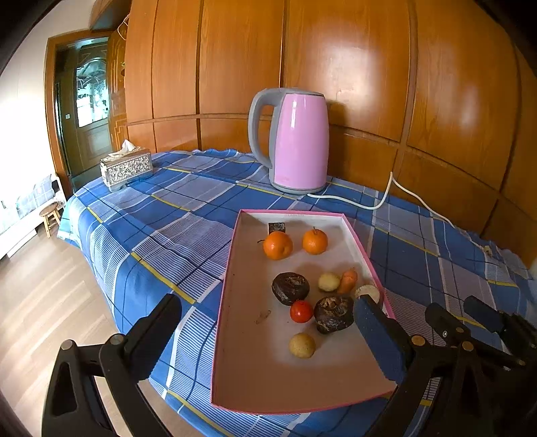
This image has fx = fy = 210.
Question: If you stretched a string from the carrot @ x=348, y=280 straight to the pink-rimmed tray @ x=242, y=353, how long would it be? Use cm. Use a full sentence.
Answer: From the carrot @ x=348, y=280 to the pink-rimmed tray @ x=242, y=353 it is 15.6 cm.

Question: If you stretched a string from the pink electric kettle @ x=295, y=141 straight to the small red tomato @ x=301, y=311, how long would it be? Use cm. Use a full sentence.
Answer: From the pink electric kettle @ x=295, y=141 to the small red tomato @ x=301, y=311 it is 34.7 cm.

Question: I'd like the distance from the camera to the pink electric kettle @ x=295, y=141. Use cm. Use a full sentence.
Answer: The depth of the pink electric kettle @ x=295, y=141 is 40.8 cm.

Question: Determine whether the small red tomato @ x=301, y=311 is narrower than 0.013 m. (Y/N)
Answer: N.

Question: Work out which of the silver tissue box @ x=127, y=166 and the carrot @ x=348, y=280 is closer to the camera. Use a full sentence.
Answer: Comparing how far the silver tissue box @ x=127, y=166 and the carrot @ x=348, y=280 are from the camera, the nearer is the carrot.

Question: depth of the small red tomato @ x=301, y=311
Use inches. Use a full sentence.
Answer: Looking through the camera, the small red tomato @ x=301, y=311 is about 8.0 in away.

